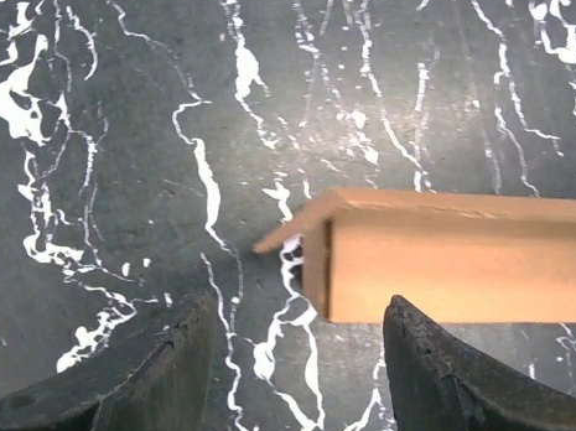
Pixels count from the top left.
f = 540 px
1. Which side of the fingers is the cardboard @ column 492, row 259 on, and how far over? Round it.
Close to 8 cm right.
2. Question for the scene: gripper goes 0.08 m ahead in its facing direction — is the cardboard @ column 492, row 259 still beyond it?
nope
